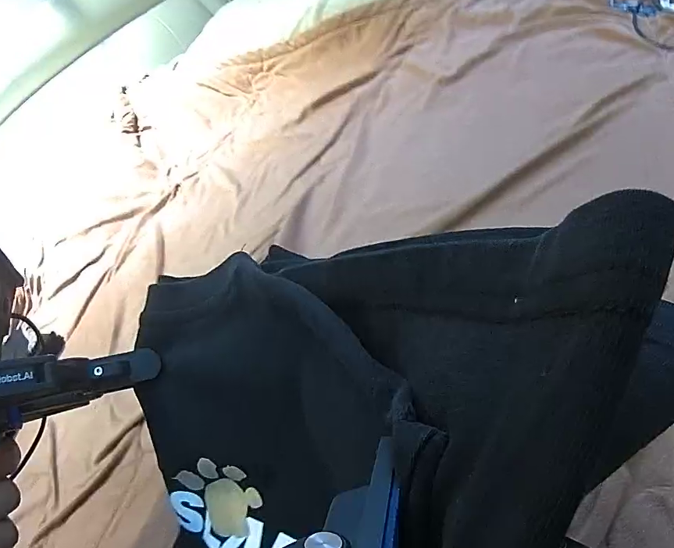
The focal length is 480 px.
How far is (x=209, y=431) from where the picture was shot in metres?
0.21

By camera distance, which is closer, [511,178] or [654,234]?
[654,234]

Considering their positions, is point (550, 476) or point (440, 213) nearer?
point (550, 476)

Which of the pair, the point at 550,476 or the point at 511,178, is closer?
the point at 550,476

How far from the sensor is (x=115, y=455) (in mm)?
403

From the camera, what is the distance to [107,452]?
41.5 cm

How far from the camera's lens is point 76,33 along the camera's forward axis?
1.25 metres

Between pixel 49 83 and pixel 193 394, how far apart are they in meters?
1.38

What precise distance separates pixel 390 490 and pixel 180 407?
0.15m

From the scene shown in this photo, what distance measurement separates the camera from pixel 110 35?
1.34 m

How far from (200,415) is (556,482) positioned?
0.17 metres

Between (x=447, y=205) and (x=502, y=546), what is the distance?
322 millimetres

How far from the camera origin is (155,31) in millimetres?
1471

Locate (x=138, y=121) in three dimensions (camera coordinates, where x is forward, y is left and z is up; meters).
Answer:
(1.185, 0.523, 0.394)

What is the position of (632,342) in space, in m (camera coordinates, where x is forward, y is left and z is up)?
(0.069, -0.046, -0.010)

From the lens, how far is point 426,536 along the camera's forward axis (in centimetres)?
9.5

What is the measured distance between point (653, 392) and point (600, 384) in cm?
3.9

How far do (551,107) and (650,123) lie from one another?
0.330 feet

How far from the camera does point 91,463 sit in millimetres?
413

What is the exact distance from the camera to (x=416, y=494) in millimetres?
99

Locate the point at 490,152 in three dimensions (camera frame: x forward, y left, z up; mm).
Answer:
(396, -123, 103)
